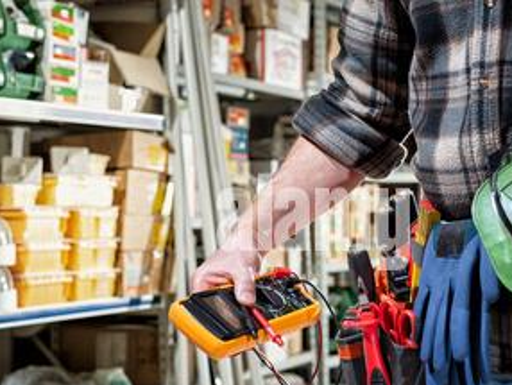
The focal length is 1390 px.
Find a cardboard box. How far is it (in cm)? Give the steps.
Location: (124, 147)
Edges: (51, 140), (167, 154)
Span in the image = sqrt((167 - 51)^2 + (154 - 140)^2) = 117 px
Physical span ≈ 26.8 cm
Depth = focal length * physical span / span in the image = 1390 * 26.8 / 117 = 318.4 cm
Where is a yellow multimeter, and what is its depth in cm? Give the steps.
Location: (244, 321)
Edges: (178, 328), (315, 301)
Span in the image = sqrt((315 - 178)^2 + (328 - 301)^2) = 140 px
Physical span ≈ 16.6 cm
Depth = focal length * physical span / span in the image = 1390 * 16.6 / 140 = 164.8 cm
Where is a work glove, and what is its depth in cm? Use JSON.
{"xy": [439, 301], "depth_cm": 160.0}
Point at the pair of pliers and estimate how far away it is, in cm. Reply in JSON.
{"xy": [375, 359], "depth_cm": 171.4}
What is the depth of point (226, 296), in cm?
166.3
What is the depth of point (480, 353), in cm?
158.5
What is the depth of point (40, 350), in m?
3.417
